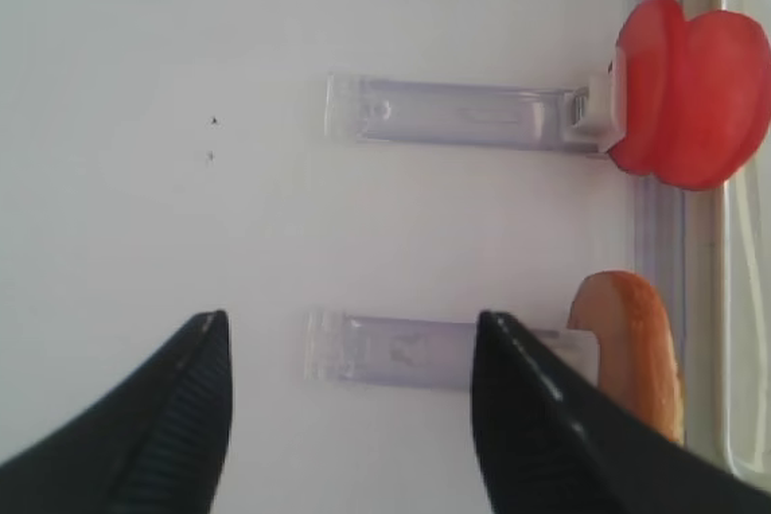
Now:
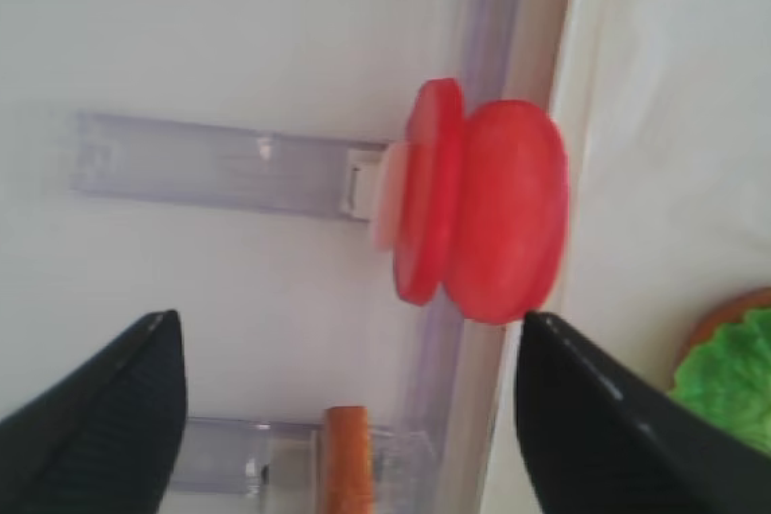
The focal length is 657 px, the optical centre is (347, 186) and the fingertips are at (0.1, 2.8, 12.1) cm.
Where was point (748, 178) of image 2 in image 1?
out of view
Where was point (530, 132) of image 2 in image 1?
[739, 30]
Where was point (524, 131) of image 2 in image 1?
[734, 30]
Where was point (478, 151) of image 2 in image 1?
[699, 48]
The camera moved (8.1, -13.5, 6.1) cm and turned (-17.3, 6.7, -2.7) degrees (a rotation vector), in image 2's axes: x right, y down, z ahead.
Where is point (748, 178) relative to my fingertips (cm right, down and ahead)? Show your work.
Same point in image 1: out of view, so can't triangulate
Estimated depth ≈ 28.9 cm
Right of the camera ≈ 17.4 cm
Down from the camera ≈ -0.3 cm
Offset = (right, down, depth) − fingertips = (17.4, -0.3, 28.9) − (0.1, 2.8, 12.1) = (17.3, -3.1, 16.8) cm
Would the fingertips close on that exact spot? no
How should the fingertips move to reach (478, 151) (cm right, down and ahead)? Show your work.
Same point in image 1: (699, 48)
Lens distortion: small
Corrected for the turn = (699, 48) rotated by (17.3, -6.7, 2.7) degrees = (649, -148)
Shift in y = -148 − 151 = -299 px
Pixels from centre = -148 − 186 = -334 px
Depth = (focal length × move down − pixels from centre × move ahead) ÷ shift = (657 × (-13.5) − (-334) × 6.1) ÷ (-299) = (-8869.5 − (-2037.4)) ÷ (-299) = -6832.1 ÷ (-299) = 22.8 cm
Right of the camera = (x − centre x) × depth ÷ focal length = (478 − 347) × 22.8 ÷ 657 = 4.5 cm
Down from the camera = (y − centre y) × depth ÷ focal length = (151 − 186) × 22.8 ÷ 657 = -1.2 cm
Offset = (right, down, depth) − fingertips = (4.5, -1.2, 22.8) − (0.1, 2.8, 12.1) = (4.4, -4.0, 10.7) cm
Would the fingertips close on that exact spot? no
